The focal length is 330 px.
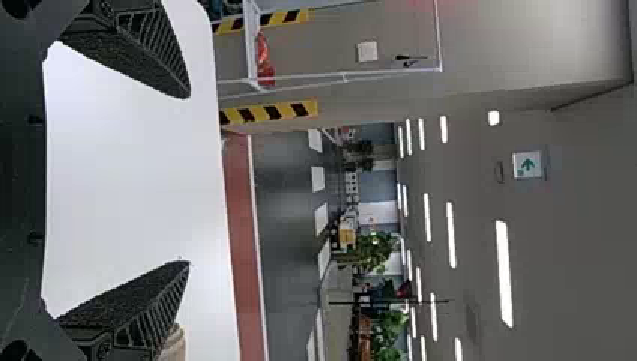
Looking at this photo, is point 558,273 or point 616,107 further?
point 558,273

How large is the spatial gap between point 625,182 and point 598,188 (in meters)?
0.239

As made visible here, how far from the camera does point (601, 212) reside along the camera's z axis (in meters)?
2.313

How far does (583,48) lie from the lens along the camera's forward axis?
1976 mm

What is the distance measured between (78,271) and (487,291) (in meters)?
5.360

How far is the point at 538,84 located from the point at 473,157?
2.999 metres

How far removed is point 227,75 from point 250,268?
1686 millimetres

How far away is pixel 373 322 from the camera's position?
30.779 ft

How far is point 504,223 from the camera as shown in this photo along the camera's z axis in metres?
3.959

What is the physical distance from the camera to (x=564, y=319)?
2.881 meters

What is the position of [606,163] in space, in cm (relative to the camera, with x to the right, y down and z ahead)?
(198.9, -11.1, 222.7)

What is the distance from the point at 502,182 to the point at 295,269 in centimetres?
295.3

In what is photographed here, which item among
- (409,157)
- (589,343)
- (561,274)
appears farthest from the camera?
(409,157)

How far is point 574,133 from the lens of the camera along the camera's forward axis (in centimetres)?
252.5

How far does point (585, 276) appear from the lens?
254.4cm

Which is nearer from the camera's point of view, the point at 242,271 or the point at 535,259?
the point at 242,271

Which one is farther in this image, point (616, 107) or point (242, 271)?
point (242, 271)

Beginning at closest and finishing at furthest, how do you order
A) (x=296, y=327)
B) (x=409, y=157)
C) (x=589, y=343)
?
1. (x=589, y=343)
2. (x=296, y=327)
3. (x=409, y=157)

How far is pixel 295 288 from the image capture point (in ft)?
15.067

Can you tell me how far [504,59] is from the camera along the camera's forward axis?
204.5cm

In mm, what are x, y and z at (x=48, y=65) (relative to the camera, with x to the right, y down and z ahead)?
(-255, -108, 305)

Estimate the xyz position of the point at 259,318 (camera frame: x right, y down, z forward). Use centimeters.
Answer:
(-56.5, 131.8, 308.0)

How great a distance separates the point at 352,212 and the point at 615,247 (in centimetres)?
695.6
